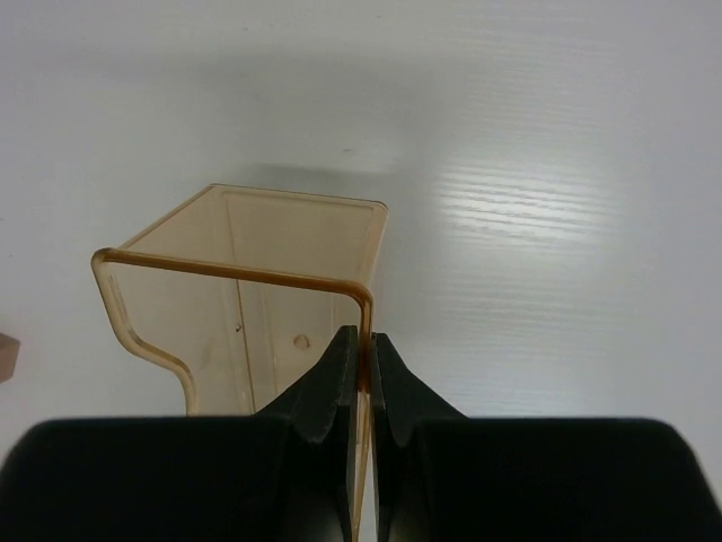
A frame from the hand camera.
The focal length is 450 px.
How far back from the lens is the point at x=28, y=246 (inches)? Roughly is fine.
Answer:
Depth: 11 in.
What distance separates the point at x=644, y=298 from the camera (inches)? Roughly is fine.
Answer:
That's 10 in.
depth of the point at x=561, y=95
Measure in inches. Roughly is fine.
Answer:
About 9 in.
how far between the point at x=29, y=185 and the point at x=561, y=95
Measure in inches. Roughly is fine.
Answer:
Straight line: 12 in.
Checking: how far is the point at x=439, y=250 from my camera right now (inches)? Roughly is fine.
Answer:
I'd estimate 10 in.
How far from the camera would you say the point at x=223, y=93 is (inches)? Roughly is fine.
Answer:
10 in or so.
